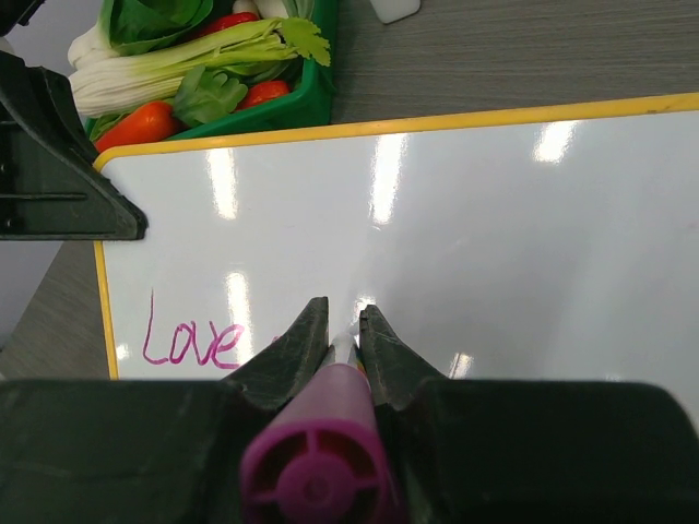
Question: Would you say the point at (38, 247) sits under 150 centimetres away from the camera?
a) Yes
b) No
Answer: a

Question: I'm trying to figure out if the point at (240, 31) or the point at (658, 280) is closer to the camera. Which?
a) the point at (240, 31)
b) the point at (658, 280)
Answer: b

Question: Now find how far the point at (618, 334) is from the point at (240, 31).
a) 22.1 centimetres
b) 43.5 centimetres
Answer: b

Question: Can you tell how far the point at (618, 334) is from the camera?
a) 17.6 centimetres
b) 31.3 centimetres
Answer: a

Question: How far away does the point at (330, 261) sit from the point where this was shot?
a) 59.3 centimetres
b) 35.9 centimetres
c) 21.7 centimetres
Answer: c

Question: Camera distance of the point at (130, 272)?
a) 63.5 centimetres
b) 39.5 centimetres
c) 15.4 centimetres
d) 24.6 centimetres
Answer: d

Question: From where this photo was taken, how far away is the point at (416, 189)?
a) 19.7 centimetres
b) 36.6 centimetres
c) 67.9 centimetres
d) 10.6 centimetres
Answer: a

